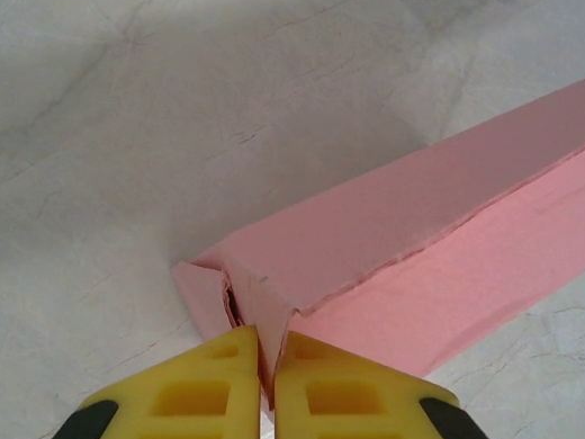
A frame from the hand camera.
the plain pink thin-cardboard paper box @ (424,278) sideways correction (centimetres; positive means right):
4.3
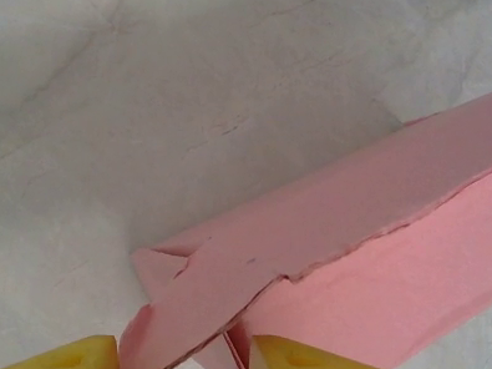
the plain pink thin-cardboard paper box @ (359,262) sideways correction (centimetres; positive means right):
4.2
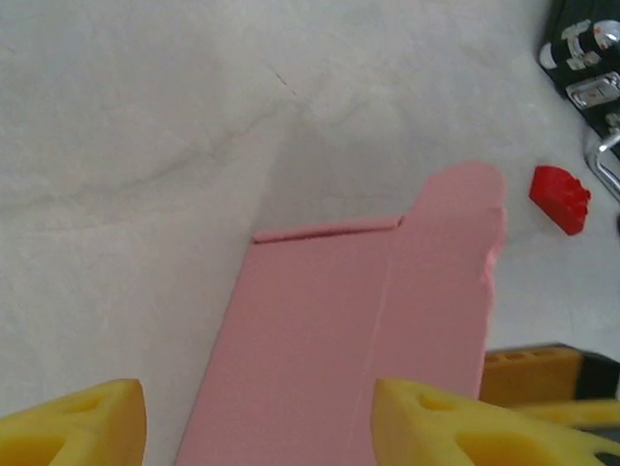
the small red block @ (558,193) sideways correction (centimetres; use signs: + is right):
24.8
